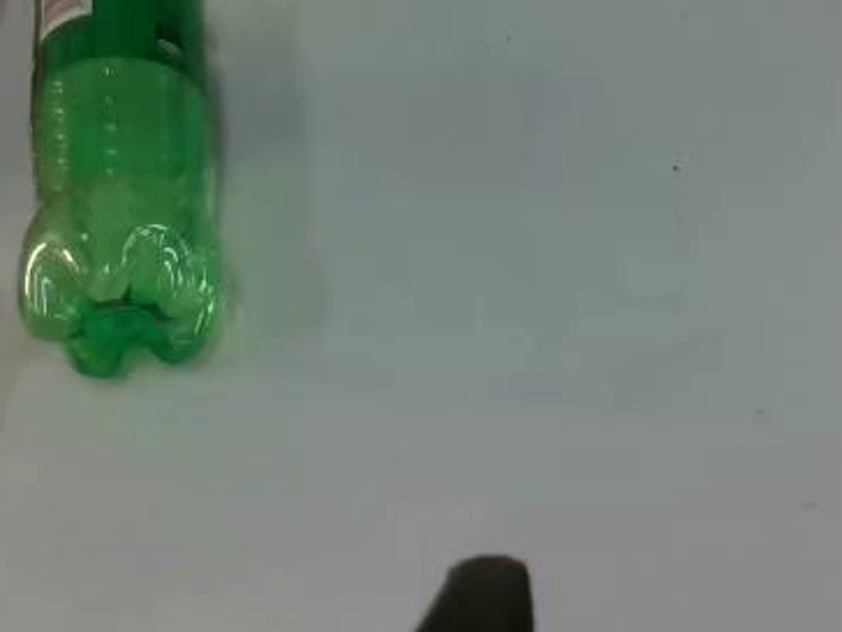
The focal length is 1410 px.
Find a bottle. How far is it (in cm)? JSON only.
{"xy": [119, 276], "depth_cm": 43.7}
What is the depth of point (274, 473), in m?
0.447
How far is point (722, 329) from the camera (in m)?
0.484
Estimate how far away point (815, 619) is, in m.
0.416
